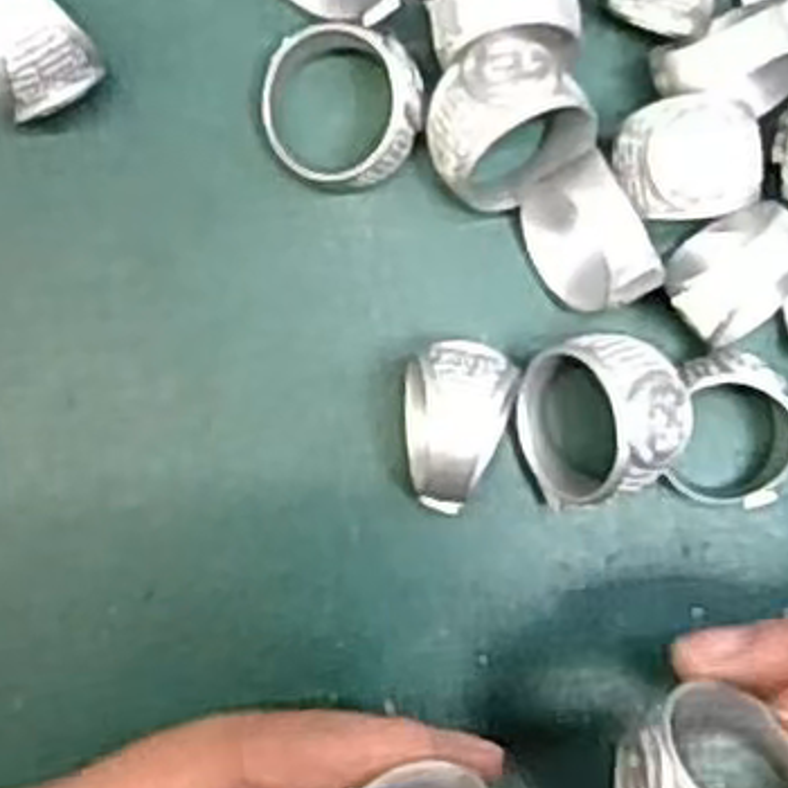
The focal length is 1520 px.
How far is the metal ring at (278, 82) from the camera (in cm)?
25.3
